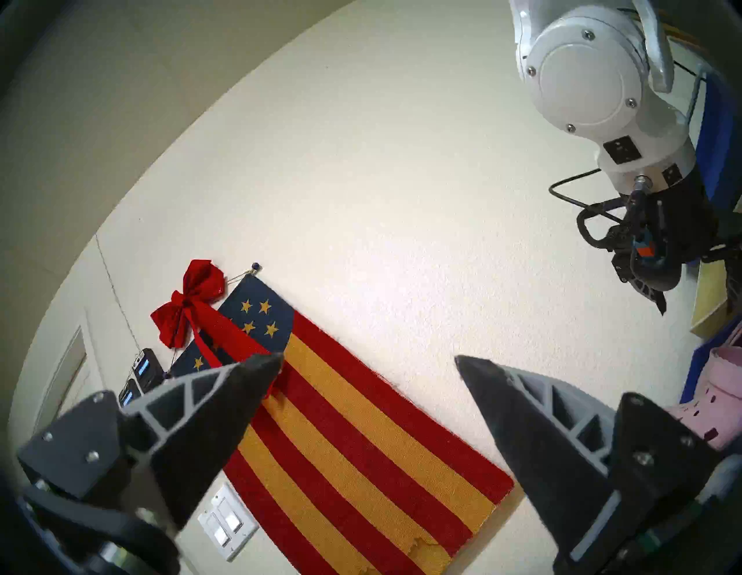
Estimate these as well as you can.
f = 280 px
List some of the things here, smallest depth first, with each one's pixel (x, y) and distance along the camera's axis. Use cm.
- american flag: [344, 474], 44.3 cm
- white light switch: [228, 523], 45.3 cm
- black thermostat device: [131, 391], 67.7 cm
- black thermostat device: [148, 373], 68.0 cm
- red bow: [204, 283], 76.1 cm

